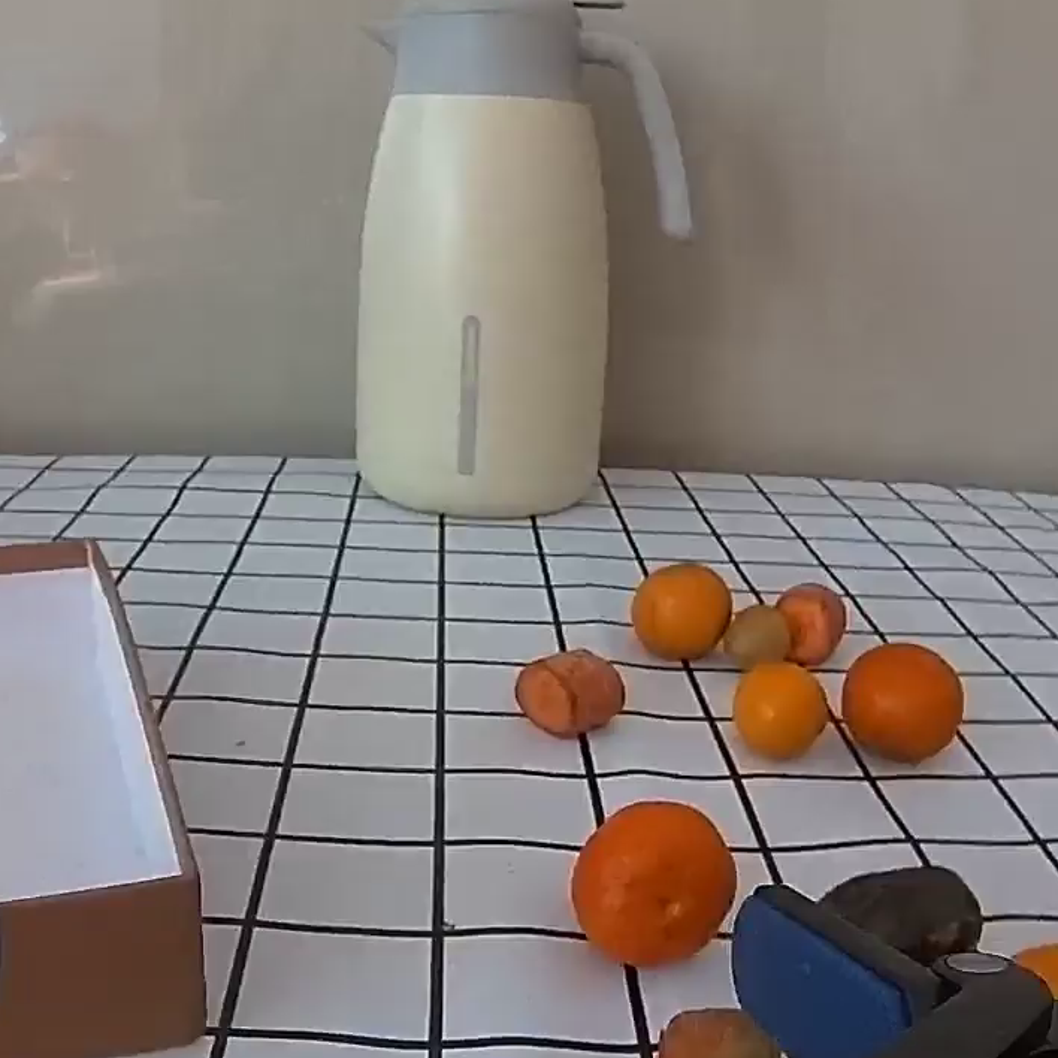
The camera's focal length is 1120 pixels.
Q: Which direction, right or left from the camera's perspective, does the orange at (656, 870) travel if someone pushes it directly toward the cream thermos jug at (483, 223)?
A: Left.
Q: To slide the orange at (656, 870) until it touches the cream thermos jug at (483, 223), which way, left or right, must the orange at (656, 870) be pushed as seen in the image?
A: Left.
